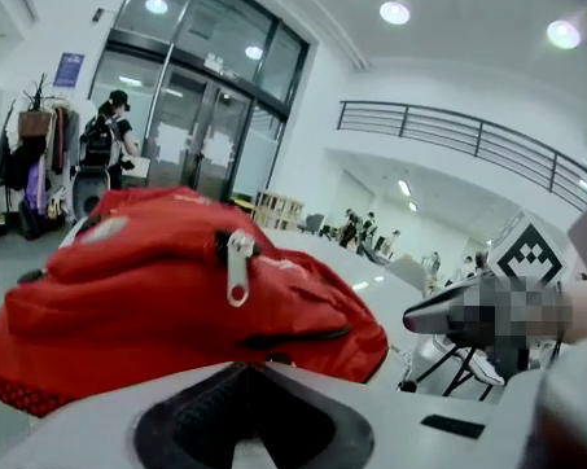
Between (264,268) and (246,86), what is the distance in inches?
162.23

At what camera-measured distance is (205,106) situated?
2.801m

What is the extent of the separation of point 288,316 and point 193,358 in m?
0.086

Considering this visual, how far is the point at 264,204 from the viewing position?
9.719ft

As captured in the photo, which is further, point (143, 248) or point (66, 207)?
point (66, 207)

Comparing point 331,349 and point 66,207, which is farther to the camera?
point 66,207

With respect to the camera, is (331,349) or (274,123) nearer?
(331,349)

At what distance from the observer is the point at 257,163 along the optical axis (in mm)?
4065

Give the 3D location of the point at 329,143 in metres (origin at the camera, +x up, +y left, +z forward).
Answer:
(2.224, -0.930, 4.788)

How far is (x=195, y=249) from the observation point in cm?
9.5

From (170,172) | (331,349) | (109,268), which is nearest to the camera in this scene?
(109,268)

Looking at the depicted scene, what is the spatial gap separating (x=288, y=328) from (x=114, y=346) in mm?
131

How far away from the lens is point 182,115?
8.470 feet

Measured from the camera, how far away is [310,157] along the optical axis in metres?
4.589

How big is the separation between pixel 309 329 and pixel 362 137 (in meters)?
5.019

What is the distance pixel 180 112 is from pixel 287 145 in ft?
7.125

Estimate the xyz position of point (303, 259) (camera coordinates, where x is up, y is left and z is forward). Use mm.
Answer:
(-56, -24, 443)

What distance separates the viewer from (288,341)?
0.543 ft

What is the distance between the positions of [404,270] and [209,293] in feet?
5.467

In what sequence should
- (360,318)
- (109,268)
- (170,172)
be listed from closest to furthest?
1. (109,268)
2. (360,318)
3. (170,172)

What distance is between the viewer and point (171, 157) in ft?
8.807

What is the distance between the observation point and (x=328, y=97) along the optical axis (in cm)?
434.4

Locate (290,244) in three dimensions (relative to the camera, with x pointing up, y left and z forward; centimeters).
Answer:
(-3.6, 0.9, 74.7)
